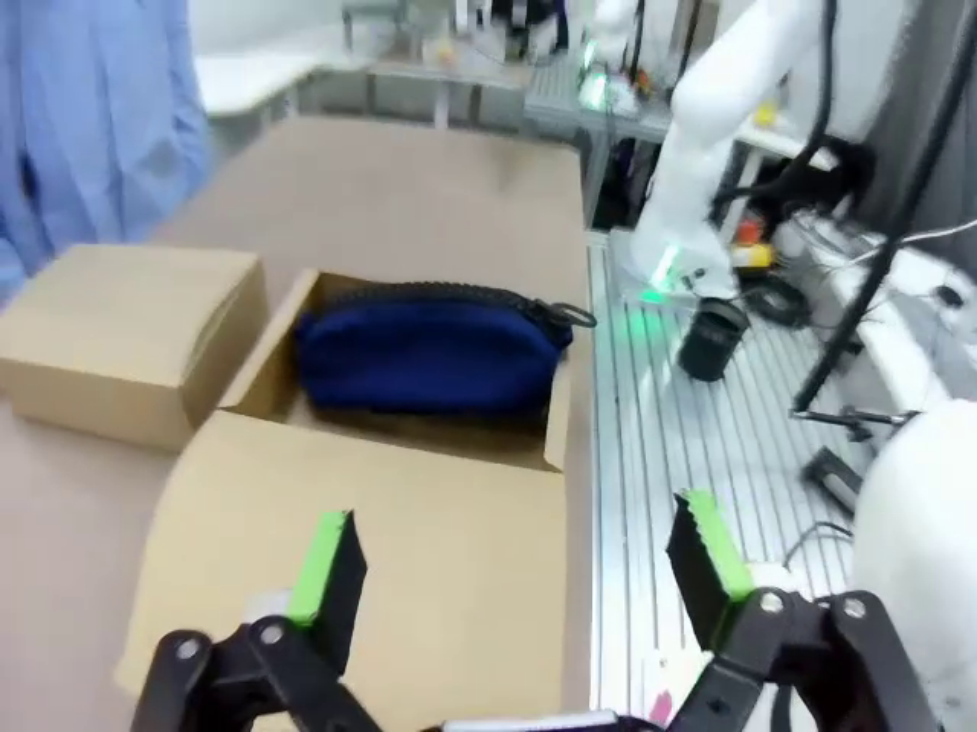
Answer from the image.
What's the distance from my viewpoint to the smaller box seen at column 130, row 345? (Unit: centimetres) A rough figure will do.
The smaller box seen at column 130, row 345 sits about 37 cm away.
What's the distance from my viewpoint to the pouch seen at column 429, row 351? (Unit: centimetres) A rough figure will do.
The pouch seen at column 429, row 351 sits about 42 cm away.
What's the distance from my viewpoint to the ribbed metal floor strip seen at column 670, row 444? (Unit: centimetres) A rough figure will do.
The ribbed metal floor strip seen at column 670, row 444 sits about 68 cm away.
If you measured the pouch seen at column 429, row 351 with a tape, what would you get along its longest side? (Unit: centimetres) A rough figure will do.
My estimate is 22 cm.
Estimate the pouch seen at column 429, row 351's real width, not how big it looks in the image. (Unit: centimetres) A rough figure will do.
Just about 11 cm.
